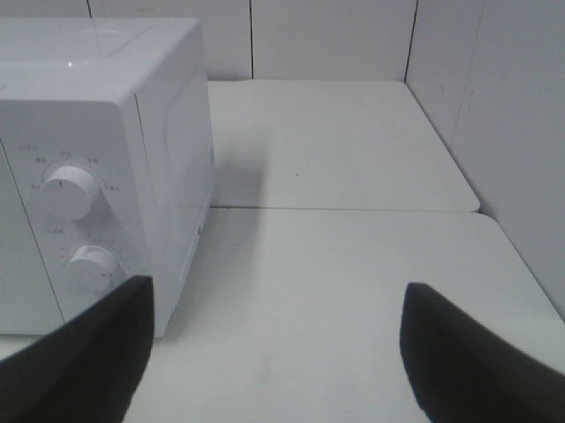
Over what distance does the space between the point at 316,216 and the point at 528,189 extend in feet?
0.85

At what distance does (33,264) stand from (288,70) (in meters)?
0.82

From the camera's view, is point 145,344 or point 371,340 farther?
point 371,340

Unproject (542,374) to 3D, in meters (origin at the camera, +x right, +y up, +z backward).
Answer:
(0.046, -0.032, -0.079)

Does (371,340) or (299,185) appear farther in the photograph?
(299,185)

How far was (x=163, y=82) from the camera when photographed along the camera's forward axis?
1.276 ft

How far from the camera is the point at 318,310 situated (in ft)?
1.51

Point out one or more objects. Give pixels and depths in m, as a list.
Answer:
- tiled wall [503, 132]: 0.588 m

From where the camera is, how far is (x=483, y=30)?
25.92 inches

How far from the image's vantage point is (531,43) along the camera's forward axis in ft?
1.73

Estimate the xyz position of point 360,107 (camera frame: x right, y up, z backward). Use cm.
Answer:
(16.3, 18.5, -93.0)

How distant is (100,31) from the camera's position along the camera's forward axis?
0.46m

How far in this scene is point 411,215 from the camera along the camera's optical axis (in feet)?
1.97

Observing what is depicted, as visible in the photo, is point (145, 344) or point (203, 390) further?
point (203, 390)

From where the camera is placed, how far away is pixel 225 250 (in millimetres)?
544

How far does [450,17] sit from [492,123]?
27.2 cm

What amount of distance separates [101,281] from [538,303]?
431 millimetres

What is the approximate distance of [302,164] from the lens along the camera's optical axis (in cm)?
72.9
